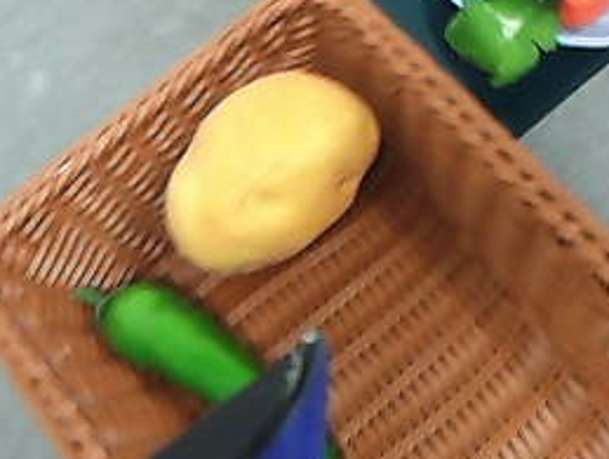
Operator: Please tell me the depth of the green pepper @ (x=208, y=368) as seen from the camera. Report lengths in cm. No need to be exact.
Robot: 42 cm.
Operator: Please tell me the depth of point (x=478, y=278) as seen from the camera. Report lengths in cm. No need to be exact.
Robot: 43 cm.
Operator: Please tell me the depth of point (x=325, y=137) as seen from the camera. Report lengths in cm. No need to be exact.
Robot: 41 cm.
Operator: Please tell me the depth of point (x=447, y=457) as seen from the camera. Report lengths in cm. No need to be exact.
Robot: 41 cm.
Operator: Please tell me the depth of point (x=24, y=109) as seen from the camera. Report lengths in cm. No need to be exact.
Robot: 55 cm.
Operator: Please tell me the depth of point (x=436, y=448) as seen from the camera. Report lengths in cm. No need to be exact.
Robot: 41 cm.
